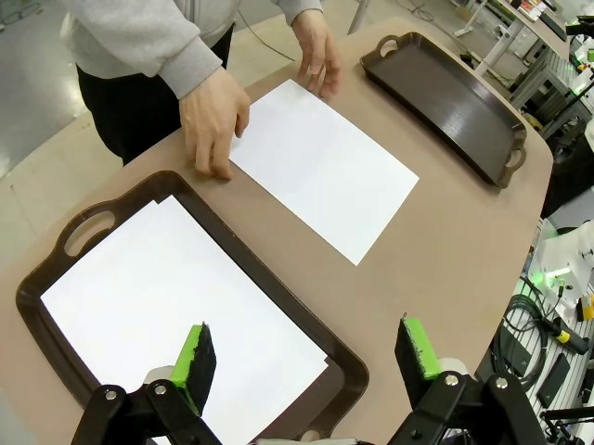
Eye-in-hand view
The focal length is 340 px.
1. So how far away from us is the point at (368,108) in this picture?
0.59 m.
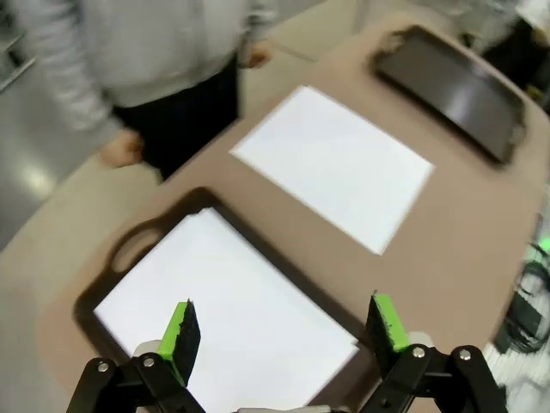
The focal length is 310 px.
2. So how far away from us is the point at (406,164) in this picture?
0.52 m.
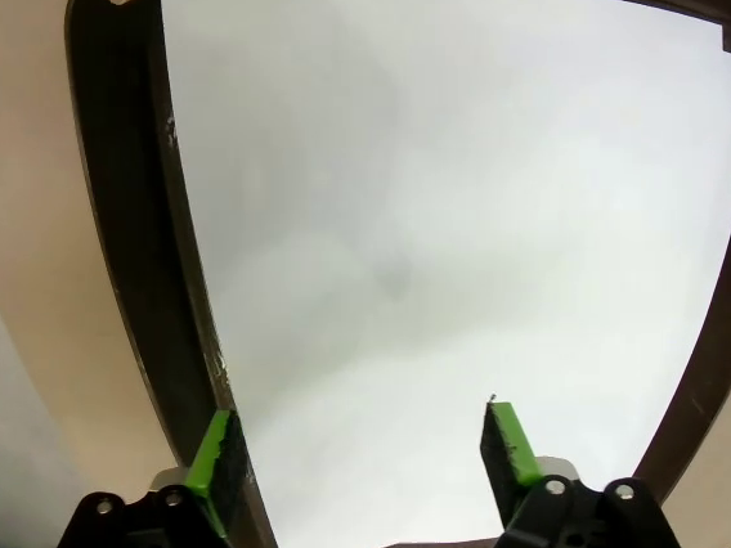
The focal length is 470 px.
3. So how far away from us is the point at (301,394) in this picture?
0.21 m.
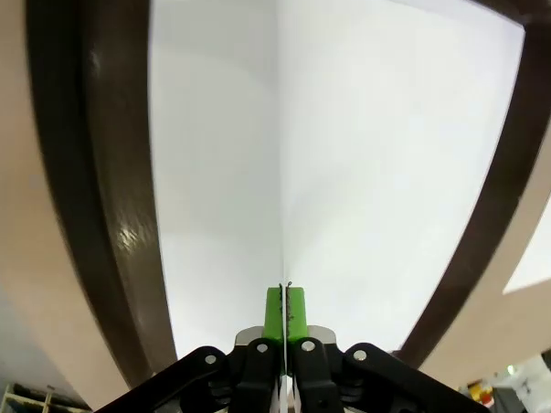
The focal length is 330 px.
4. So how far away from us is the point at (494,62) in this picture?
0.15 m.
